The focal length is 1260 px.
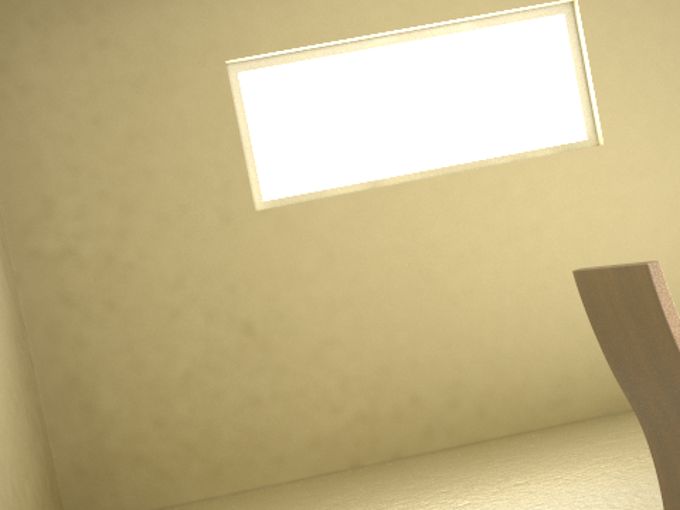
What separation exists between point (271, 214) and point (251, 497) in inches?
62.0

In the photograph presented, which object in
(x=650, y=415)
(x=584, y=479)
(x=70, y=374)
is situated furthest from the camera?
(x=70, y=374)

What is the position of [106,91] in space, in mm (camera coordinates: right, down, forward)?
(-1282, -895, 7004)

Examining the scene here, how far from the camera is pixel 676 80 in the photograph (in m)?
7.30

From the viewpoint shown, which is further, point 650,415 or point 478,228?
point 478,228

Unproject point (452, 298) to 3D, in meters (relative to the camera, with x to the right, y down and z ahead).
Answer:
(0.64, 0.25, 7.14)

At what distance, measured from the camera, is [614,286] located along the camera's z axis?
2030 millimetres

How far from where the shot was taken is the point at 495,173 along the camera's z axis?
7182mm

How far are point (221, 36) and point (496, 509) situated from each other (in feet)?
10.6

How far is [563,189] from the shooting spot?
7.21 meters

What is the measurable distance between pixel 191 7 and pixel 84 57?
652mm

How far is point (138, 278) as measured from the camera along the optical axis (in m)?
6.98

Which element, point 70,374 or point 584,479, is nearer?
point 584,479

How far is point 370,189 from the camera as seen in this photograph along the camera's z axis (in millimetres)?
7207

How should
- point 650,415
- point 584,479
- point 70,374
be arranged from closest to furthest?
point 650,415
point 584,479
point 70,374

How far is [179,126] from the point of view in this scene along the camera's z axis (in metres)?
7.03

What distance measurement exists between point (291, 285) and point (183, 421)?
0.97 meters

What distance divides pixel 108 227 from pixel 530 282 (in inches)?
94.3

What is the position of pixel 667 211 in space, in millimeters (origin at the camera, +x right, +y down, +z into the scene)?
(1889, -246, 7267)

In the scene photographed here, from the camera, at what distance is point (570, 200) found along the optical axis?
7215 mm

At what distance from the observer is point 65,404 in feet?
22.7

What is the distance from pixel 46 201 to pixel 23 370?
977 mm

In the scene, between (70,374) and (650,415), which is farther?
(70,374)
